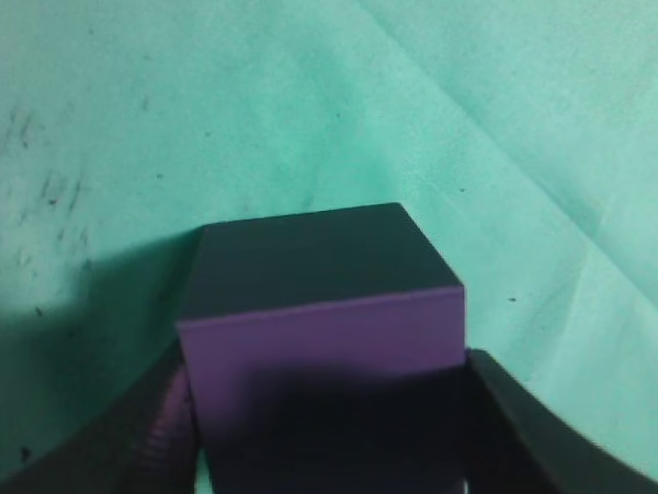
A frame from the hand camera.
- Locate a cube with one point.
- (321, 362)
